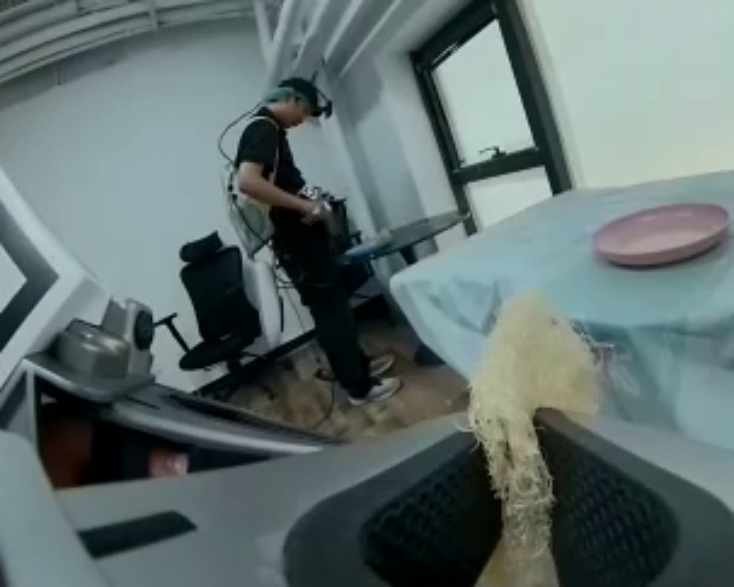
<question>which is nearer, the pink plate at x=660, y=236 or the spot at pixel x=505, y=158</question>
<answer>The pink plate at x=660, y=236.</answer>
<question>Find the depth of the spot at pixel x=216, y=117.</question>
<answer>267.4 cm.</answer>
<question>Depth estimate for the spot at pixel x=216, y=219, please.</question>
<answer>279.4 cm.</answer>
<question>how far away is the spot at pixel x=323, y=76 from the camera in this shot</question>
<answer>251.8 cm.</answer>
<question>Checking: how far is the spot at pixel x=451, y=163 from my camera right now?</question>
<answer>218.7 cm.</answer>
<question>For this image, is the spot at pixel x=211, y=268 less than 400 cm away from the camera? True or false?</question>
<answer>True.</answer>
